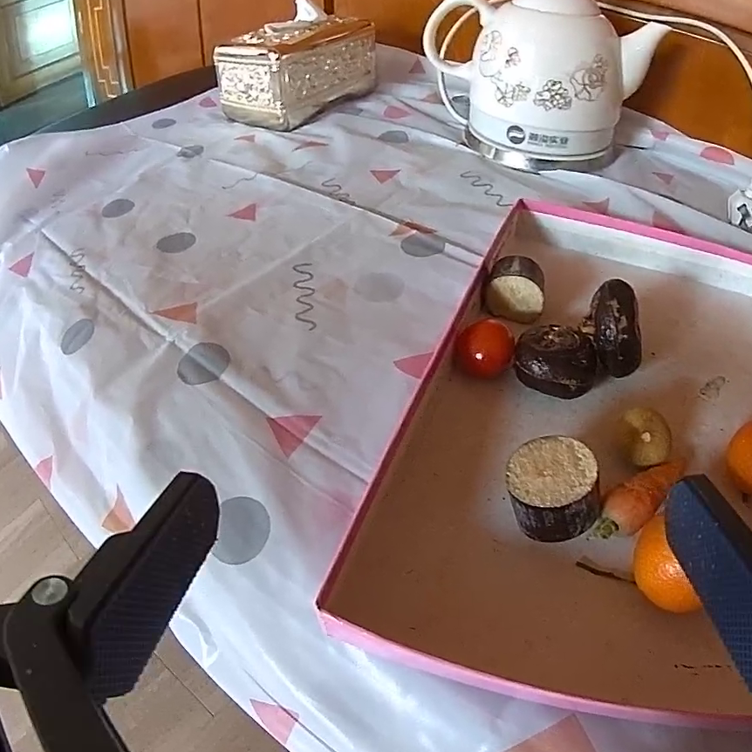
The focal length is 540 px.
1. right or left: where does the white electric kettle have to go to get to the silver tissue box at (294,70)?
left
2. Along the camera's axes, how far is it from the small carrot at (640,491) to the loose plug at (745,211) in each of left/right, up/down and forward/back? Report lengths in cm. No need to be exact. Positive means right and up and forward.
[+19, +16, +22]
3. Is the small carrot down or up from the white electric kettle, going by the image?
down
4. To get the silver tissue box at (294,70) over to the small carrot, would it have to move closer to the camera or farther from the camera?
closer
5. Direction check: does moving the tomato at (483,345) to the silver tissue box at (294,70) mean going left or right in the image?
left
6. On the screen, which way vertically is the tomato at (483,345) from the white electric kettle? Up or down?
down
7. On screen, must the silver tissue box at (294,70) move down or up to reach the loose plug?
down
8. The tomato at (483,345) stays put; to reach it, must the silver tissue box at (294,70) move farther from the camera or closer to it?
closer
